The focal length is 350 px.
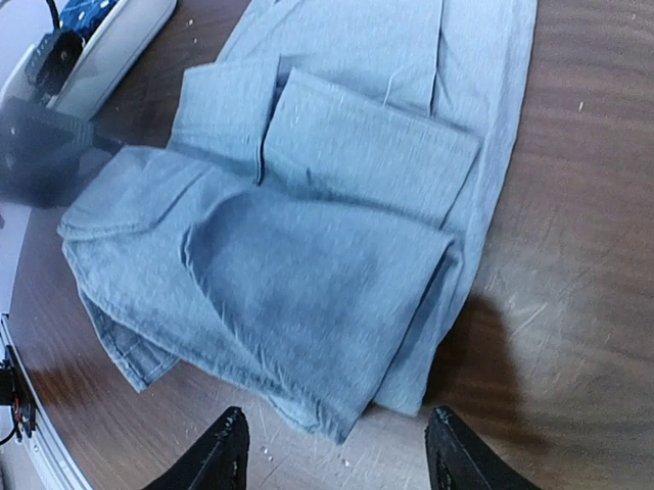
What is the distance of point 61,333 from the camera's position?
1.007 ft

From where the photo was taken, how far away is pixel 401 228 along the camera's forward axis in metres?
0.142

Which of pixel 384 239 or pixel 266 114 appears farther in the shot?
pixel 266 114

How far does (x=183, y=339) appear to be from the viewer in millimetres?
132

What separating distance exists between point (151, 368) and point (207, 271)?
4.07 inches

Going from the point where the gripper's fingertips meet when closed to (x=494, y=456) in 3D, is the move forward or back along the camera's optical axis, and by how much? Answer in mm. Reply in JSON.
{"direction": "back", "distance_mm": 30}

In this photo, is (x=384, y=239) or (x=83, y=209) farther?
(x=83, y=209)

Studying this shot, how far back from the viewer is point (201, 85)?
0.226m

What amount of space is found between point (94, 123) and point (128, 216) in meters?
0.354

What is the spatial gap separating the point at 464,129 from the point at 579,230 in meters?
0.071

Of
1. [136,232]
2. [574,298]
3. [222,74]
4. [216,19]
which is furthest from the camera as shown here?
[216,19]

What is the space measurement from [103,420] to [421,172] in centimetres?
32.8

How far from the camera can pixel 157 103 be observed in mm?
305

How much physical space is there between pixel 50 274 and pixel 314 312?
0.433m

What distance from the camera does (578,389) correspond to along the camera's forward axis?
11.0 cm

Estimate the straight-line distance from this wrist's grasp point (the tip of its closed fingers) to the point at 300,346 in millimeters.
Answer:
38

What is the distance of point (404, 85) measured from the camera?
0.166 metres

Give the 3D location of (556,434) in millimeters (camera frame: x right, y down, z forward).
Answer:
(94, 81, 109)

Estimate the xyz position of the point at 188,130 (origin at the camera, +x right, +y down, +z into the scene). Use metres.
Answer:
(-0.107, -0.084, 0.234)

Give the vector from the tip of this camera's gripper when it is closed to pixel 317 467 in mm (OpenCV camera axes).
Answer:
(-9, 60, 59)

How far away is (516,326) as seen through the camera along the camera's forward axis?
0.129 meters

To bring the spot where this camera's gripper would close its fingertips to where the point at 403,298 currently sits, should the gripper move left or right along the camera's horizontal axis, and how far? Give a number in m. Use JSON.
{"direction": "right", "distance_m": 0.025}

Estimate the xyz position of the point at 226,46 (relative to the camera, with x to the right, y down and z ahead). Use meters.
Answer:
(-0.096, -0.179, 0.271)

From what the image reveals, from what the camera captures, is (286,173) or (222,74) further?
(222,74)

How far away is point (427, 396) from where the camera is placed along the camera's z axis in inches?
5.46

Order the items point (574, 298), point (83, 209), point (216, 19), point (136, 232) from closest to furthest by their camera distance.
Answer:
point (574, 298), point (136, 232), point (83, 209), point (216, 19)

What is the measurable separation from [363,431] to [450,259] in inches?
3.52
